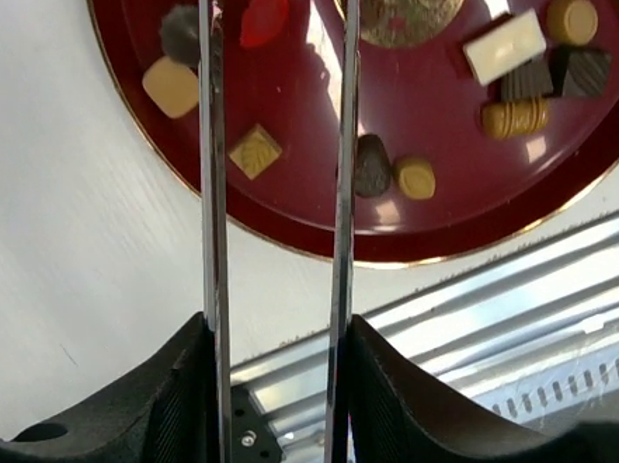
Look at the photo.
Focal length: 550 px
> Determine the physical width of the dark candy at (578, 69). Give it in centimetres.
Approximately 2.7 cm
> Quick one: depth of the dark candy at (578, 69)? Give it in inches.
Approximately 10.9 in
